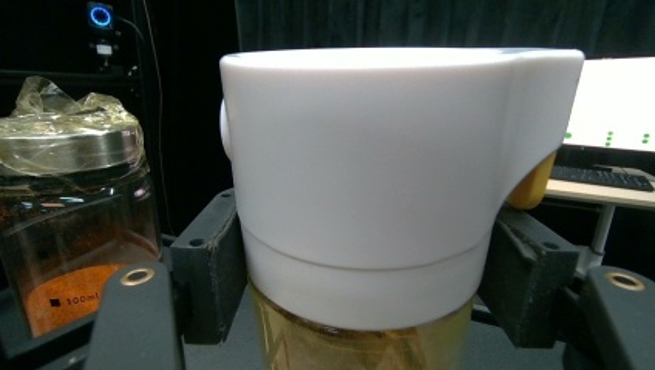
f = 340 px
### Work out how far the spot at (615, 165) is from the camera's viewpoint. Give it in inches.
52.8 in

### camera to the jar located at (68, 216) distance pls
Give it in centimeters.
11.0 cm

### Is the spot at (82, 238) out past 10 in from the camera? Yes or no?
No

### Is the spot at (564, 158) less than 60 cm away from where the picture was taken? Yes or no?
No

